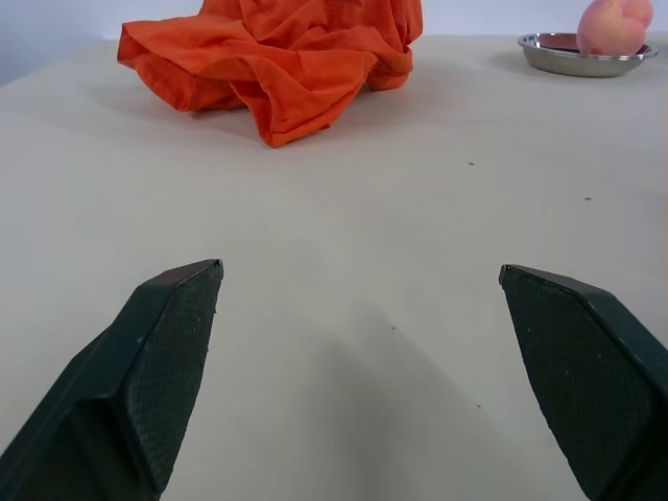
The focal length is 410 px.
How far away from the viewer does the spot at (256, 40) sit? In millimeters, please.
Around 349 mm.
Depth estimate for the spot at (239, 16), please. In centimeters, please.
The depth is 38.6 cm.
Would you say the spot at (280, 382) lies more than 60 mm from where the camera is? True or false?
True
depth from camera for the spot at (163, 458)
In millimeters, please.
Roughly 68 mm from the viewpoint.
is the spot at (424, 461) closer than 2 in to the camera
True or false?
False
